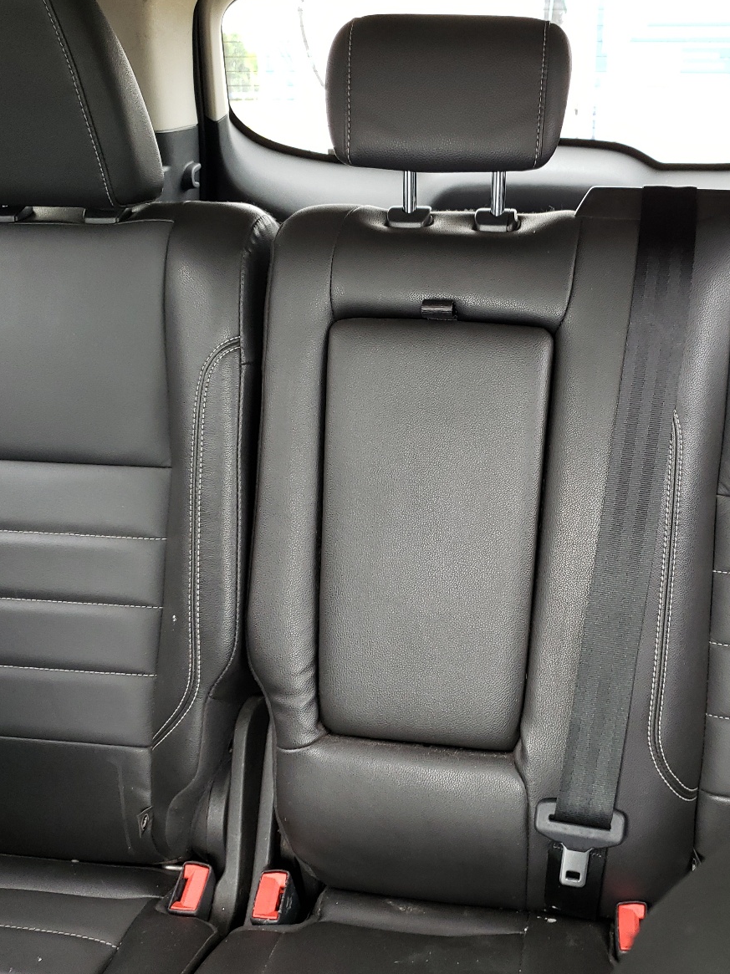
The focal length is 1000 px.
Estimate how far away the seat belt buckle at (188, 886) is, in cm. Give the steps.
Edges: (198, 862), (187, 915)
Physical size ≈ 4.8 cm
Size in pixels = √((198 - 187)² + (915 - 862)²) = 54 px
Depth = focal length · physical size / size in pixels = 1000 · 4.8 / 54 = 88.9 cm
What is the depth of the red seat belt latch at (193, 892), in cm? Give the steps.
Edges: (196, 862), (187, 915)
Physical size ≈ 4.7 cm
Size in pixels = √((196 - 187)² + (915 - 862)²) = 54 px
Depth = focal length · physical size / size in pixels = 1000 · 4.7 / 54 = 87.0 cm
